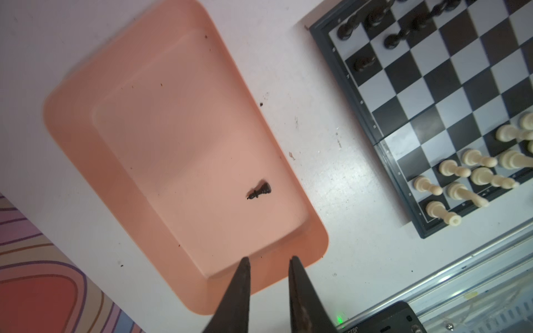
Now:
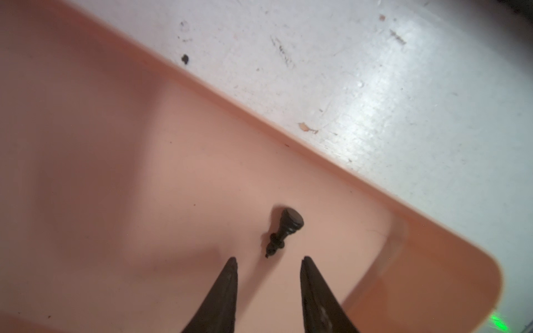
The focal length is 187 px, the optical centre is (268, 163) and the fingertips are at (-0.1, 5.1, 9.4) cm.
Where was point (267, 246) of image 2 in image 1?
[250, 194]
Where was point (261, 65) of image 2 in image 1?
[286, 122]
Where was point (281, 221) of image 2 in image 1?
[262, 186]
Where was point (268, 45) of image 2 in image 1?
[293, 118]
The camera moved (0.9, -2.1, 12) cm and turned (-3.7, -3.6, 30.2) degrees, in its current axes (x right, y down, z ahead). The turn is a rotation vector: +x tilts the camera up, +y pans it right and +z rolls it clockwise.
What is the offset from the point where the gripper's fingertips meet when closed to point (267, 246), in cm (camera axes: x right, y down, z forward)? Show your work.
Match in image 1: (250, 194)
Lens distortion: small
With the camera's turn undone = (250, 194) rotated by (3.7, 3.6, -30.2) degrees = (276, 184)
Shift in y = 184 - 246 = -62 px
Pixels from centre = 184 - 163 = 21 px
Depth = (focal length · move down - pixels from centre · move ahead) / shift = (187 · (-2.1) - 21 · 12) / (-62) = (-392.7 - 252) / (-62) = -644.7 / (-62) = 10.4 cm
Right of the camera ≈ -0.1 cm
Down from the camera ≈ 4.3 cm
From the fingertips = (right, down, depth) - fingertips = (-0.1, 4.3, 10.4) - (-0.1, 5.1, 9.4) = (0.0, -0.8, 1.0) cm
Between the fingers? maybe
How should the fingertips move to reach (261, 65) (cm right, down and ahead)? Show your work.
Match in image 1: (286, 122)
Lens distortion: small
With the camera's turn undone = (286, 122) rotated by (3.7, 3.6, -30.2) degrees = (271, 103)
Shift in y = 103 - 65 = 38 px
Pixels from centre = 103 - 163 = -60 px
Depth = (focal length · move down - pixels from centre · move ahead) / shift = (187 · (-2.1) - (-60) · 12) / 38 = (-392.7 - (-720)) / 38 = 327.3 / 38 = 8.6 cm
Right of the camera ≈ -0.3 cm
Down from the camera ≈ -4.2 cm
From the fingertips = (right, down, depth) - fingertips = (-0.3, -4.2, 8.6) - (-0.1, 5.1, 9.4) = (-0.2, -9.3, -0.8) cm
Between the fingers? no
